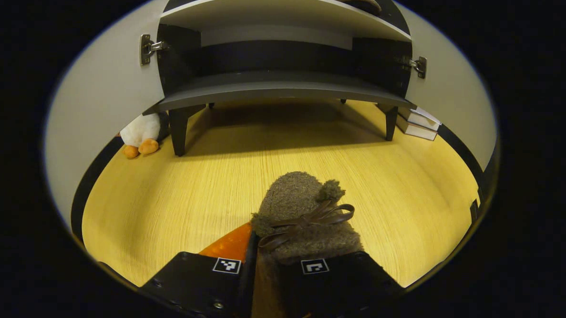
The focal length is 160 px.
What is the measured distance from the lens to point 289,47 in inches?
11.82

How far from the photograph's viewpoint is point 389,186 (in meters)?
0.207

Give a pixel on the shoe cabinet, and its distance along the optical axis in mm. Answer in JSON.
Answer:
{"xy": [278, 92], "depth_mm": 184}

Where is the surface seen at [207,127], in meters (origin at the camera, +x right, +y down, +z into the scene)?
(-0.169, -0.080, 0.303)

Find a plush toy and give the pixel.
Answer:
(140, 135)

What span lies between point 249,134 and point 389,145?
1.034ft

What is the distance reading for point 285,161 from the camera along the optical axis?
0.238m

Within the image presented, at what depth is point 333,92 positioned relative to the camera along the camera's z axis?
0.645 ft

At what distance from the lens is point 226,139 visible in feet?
0.889

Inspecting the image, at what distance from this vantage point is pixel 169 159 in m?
0.219

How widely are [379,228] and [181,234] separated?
24.7cm

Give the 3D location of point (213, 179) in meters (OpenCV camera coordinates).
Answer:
(-0.098, 0.034, 0.198)

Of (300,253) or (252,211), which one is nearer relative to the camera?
(300,253)

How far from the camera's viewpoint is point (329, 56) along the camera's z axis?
0.329 m

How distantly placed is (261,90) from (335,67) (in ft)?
1.092

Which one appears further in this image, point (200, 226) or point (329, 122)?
point (329, 122)

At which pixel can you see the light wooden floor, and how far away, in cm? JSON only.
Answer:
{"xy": [211, 182], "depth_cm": 19.3}

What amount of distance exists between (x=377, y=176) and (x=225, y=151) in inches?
10.39

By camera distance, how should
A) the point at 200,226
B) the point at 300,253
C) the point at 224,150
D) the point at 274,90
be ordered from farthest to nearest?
the point at 224,150 > the point at 274,90 > the point at 200,226 > the point at 300,253

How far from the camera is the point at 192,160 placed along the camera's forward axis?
22.3 centimetres
